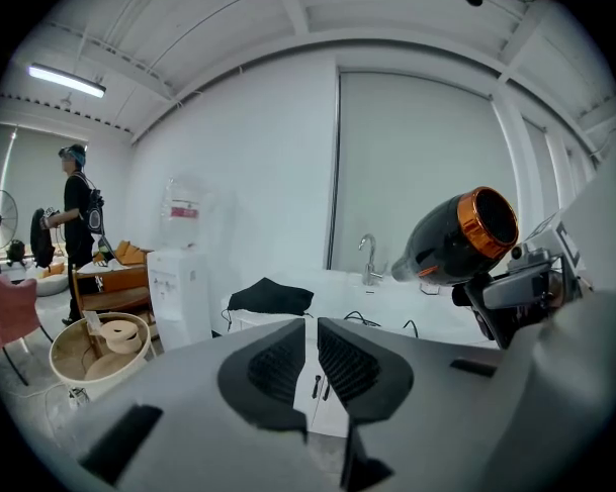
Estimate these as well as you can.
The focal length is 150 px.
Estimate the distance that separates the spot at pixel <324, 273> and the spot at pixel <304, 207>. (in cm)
39.4
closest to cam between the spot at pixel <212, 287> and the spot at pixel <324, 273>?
spot at pixel <324, 273>
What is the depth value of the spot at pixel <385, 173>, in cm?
88.9
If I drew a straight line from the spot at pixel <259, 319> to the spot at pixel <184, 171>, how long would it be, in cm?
166.8
